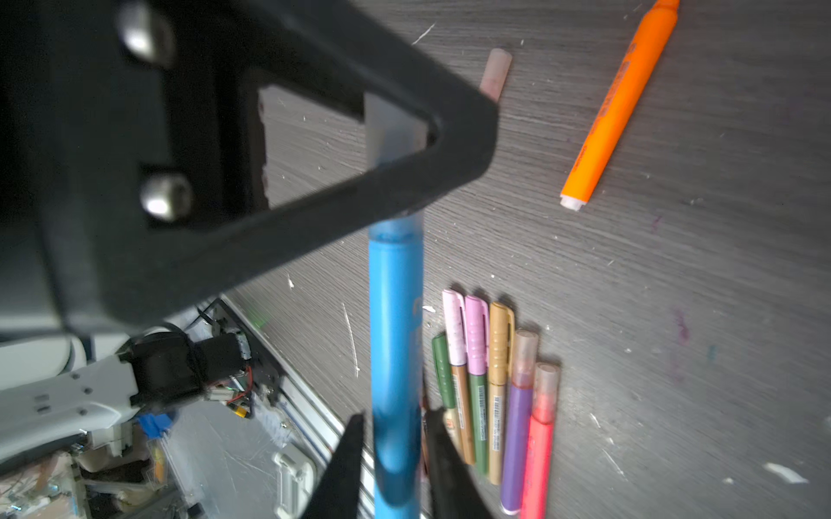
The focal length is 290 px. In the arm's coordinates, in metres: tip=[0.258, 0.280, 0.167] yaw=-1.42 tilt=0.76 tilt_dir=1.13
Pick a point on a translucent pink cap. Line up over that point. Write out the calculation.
Translucent pink cap: pixel (546, 379)
Going straight down, the gripper lands at: (524, 321)
Offset right in the picture: about 0.018 m
Offset up in the picture: about -0.032 m
Picture right, in the arm's axes = (cos(yaw), sin(yaw)) = (cos(-1.42), sin(-1.42)) = (0.150, -0.989)
Picture up, in the arm's axes = (-sin(yaw), cos(yaw)) = (0.989, 0.150)
Move = offset right * picture right + offset up * picture up = 0.018 * (0.150, -0.989) + (-0.032) * (0.989, 0.150) = (-0.029, -0.023) m
Target = tip + move = (0.258, 0.280) + (-0.029, -0.023) = (0.229, 0.257) m
Length of the move = sqrt((-0.029)^2 + (-0.023)^2) = 0.037 m
Lined up before the move (within 0.02 m)? 0.037 >= 0.02, so no
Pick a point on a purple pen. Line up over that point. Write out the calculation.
Purple pen: pixel (523, 355)
Going straight down, the gripper lands at: (524, 321)
Offset right in the picture: about 0.004 m
Offset up in the picture: about -0.020 m
Picture right, in the arm's axes = (cos(yaw), sin(yaw)) = (cos(-1.42), sin(-1.42)) = (0.150, -0.989)
Picture up, in the arm's axes = (-sin(yaw), cos(yaw)) = (0.989, 0.150)
Move = offset right * picture right + offset up * picture up = 0.004 * (0.150, -0.989) + (-0.020) * (0.989, 0.150) = (-0.019, -0.007) m
Target = tip + move = (0.258, 0.280) + (-0.019, -0.007) = (0.239, 0.273) m
Length of the move = sqrt((-0.019)^2 + (-0.007)^2) = 0.02025 m
Lined up before the move (within 0.02 m)? 0.02025 >= 0.02, so no
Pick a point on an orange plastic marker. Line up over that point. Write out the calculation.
Orange plastic marker: pixel (659, 20)
Going straight down, the gripper lands at: (524, 321)
Offset right in the picture: about 0.066 m
Offset up in the picture: about 0.159 m
Picture right, in the arm's axes = (cos(yaw), sin(yaw)) = (cos(-1.42), sin(-1.42)) = (0.150, -0.989)
Picture up, in the arm's axes = (-sin(yaw), cos(yaw)) = (0.989, 0.150)
Move = offset right * picture right + offset up * picture up = 0.066 * (0.150, -0.989) + 0.159 * (0.989, 0.150) = (0.167, -0.041) m
Target = tip + move = (0.258, 0.280) + (0.167, -0.041) = (0.425, 0.239) m
Length of the move = sqrt(0.167^2 + (-0.041)^2) = 0.172 m
Lined up before the move (within 0.02 m)? 0.172 >= 0.02, so no
